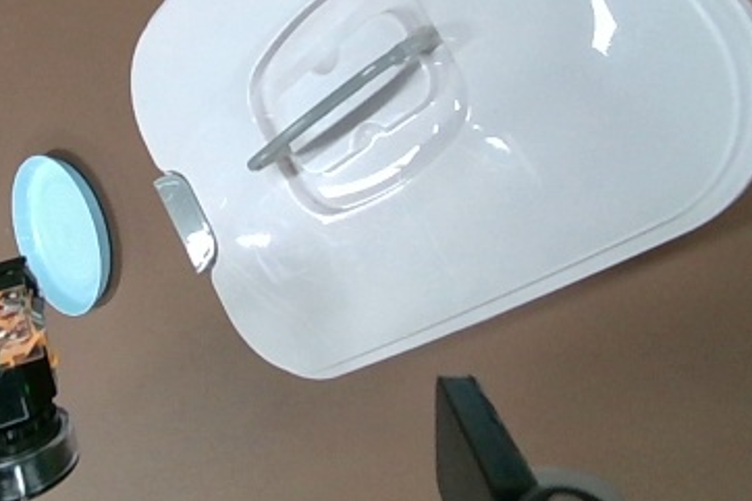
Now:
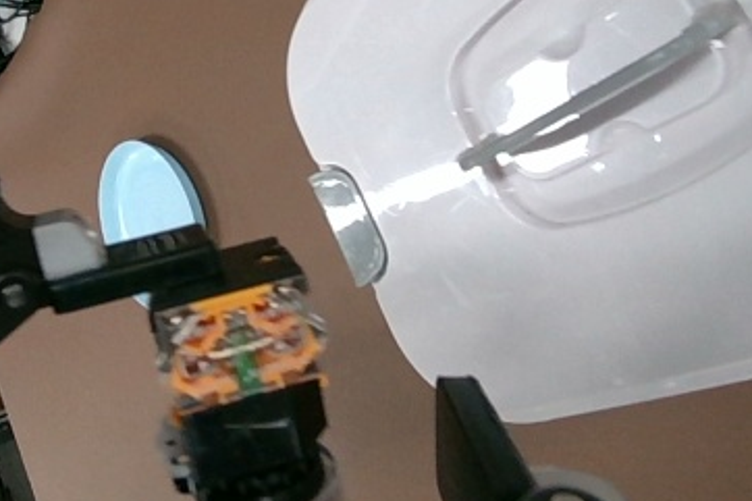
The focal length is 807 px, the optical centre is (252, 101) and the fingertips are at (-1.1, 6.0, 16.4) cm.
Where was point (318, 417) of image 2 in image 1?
[50, 386]
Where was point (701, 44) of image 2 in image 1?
[409, 60]
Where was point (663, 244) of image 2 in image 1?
[405, 222]
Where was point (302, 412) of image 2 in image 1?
[35, 384]
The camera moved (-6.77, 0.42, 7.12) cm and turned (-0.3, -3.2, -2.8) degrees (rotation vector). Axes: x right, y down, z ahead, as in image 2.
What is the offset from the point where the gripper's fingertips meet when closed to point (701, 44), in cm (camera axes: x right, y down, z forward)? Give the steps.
Match in image 1: (409, 60)
Lens distortion: small
Without the rotation = (409, 60) rotated by (0.3, 3.2, 2.8) degrees = (458, 64)
Parallax in x = 458 - 701 = -243 px
Pixels from centre = 458 - 252 = 206 px
Depth = (focal length · move right - pixels from centre · move ahead) / parallax = (807 · (-6.77) - 206 · 7.12) / (-243) = (-5463.39 - 1466.72) / (-243) = -6930.11 / (-243) = 28.5 cm
Right of the camera = (x - centre x) · depth / focal length = (701 - 252) · 28.5 / 807 = 15.9 cm
Down from the camera = (y - centre y) · depth / focal length = (44 - 101) · 28.5 / 807 = -2.0 cm
Offset = (right, down, depth) - fingertips = (15.9, -2.0, 28.5) - (-1.1, 6.0, 16.4) = (17.0, -8.0, 12.1) cm
Between the fingers? no
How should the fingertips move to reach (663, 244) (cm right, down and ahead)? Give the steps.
Match in image 1: (405, 222)
Lens distortion: small
Without the rotation = (405, 222) rotated by (0.3, 3.2, 2.8) degrees = (446, 228)
Parallax in x = 446 - 663 = -217 px
Pixels from centre = 446 - 252 = 194 px
Depth = (focal length · move right - pixels from centre · move ahead) / parallax = (807 · (-6.77) - 194 · 7.12) / (-217) = (-5463.39 - 1381.28) / (-217) = -6844.67 / (-217) = 31.5 cm
Right of the camera ≈ 16.2 cm
Down from the camera ≈ 5.6 cm
Offset = (right, down, depth) - fingertips = (16.2, 5.6, 31.5) - (-1.1, 6.0, 16.4) = (17.3, -0.4, 15.1) cm
Between the fingers? no
